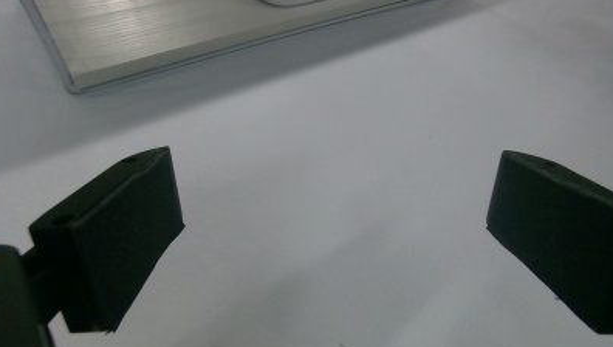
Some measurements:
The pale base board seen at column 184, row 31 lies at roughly 9.5 inches from the camera.
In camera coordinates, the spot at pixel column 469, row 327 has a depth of 5.6 inches.
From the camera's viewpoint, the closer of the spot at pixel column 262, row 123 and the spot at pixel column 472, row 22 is the spot at pixel column 262, row 123.
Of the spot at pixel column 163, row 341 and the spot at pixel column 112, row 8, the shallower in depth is the spot at pixel column 163, row 341.
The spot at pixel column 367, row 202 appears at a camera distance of 7.1 inches.
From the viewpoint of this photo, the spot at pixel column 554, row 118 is 9.7 inches away.
